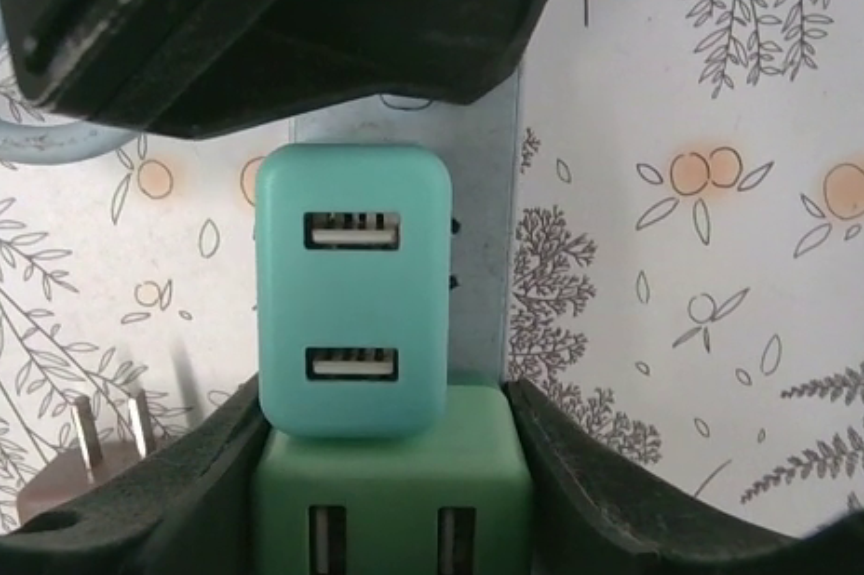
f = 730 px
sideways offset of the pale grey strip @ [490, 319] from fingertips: right by 0.7 inches
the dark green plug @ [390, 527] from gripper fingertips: 2.0 inches
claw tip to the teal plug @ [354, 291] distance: 2.2 inches
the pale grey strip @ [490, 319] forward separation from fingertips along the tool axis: 0.2 inches
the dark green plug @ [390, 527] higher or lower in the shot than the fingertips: lower
